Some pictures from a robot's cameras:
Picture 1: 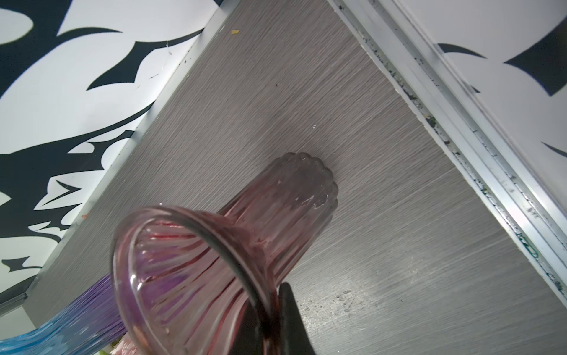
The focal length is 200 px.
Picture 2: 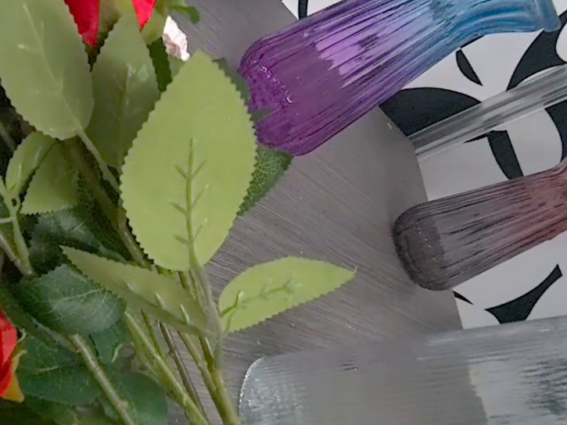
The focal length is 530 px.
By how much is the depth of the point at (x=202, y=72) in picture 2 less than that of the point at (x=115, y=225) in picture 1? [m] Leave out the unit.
0.303
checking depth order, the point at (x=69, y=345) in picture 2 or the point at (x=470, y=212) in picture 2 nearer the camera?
point at (x=69, y=345) in picture 2
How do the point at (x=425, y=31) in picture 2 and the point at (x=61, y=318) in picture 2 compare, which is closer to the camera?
point at (x=61, y=318) in picture 2
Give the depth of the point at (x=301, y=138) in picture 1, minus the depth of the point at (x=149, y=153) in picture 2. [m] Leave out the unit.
0.137
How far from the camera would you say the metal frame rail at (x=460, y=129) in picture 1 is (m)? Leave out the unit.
0.229
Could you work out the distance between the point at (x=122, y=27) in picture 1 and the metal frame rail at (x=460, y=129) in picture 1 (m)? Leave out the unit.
0.421
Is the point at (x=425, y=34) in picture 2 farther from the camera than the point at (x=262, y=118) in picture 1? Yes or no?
yes
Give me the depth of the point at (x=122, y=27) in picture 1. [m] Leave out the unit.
0.248
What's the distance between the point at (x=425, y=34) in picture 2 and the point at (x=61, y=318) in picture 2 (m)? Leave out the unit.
0.341
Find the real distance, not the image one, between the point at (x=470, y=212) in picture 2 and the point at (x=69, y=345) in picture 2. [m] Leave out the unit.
0.558
